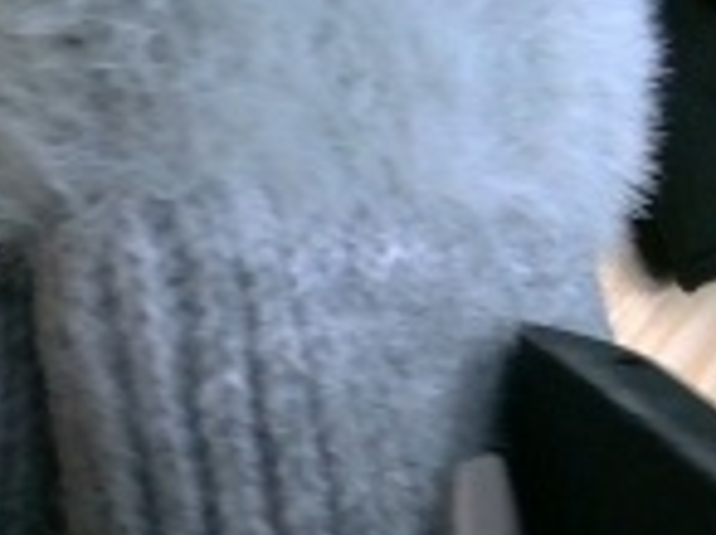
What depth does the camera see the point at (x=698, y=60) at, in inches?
I'd say 9.0 inches.
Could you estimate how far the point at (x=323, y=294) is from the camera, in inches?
3.3 inches, roughly.
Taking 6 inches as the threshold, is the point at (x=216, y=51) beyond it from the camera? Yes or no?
No.
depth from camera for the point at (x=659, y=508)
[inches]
The camera is 3.2 inches from the point at (x=659, y=508).
